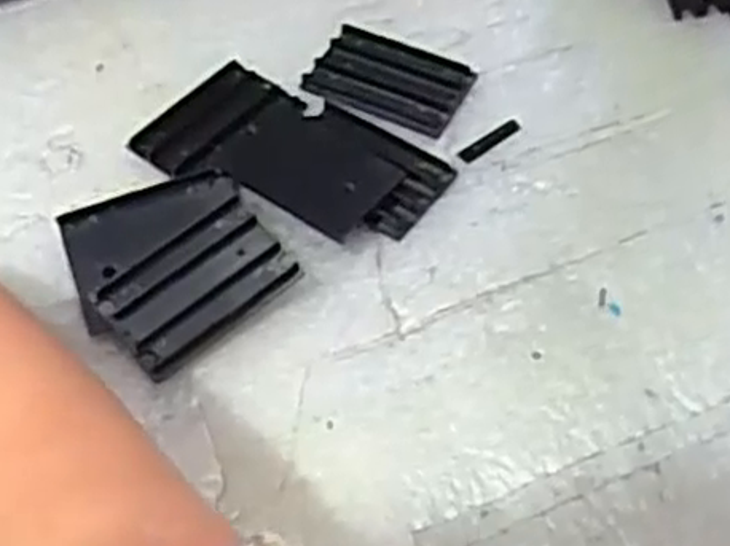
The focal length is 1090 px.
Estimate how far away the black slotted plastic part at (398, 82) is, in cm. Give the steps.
Edges: (322, 54), (460, 106)
Actual size ≈ 5.3 cm
Size in pixels = sqrt((460 - 322)^2 + (106 - 54)^2) = 147 px
Depth = focal length * actual size / size in pixels = 1090 * 5.3 / 147 = 39.3 cm
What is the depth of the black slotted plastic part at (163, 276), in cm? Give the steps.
Edges: (91, 335), (253, 211)
Actual size ≈ 6.3 cm
Size in pixels = sqrt((253 - 91)^2 + (335 - 211)^2) = 204 px
Depth = focal length * actual size / size in pixels = 1090 * 6.3 / 204 = 33.7 cm
